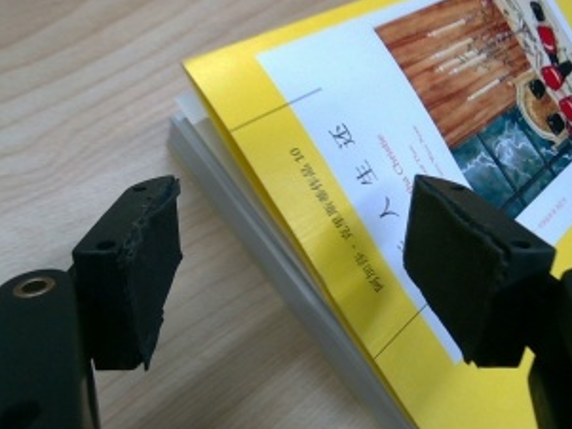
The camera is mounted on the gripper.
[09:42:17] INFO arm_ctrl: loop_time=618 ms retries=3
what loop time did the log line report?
618 ms
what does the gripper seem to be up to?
probably picking up a book
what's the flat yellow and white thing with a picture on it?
a book
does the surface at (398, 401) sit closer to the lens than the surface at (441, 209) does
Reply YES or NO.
NO
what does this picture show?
two black gripper fingers are over a light wooden surface, with a yellow and white book with chinese text on its cover lying on something grey.
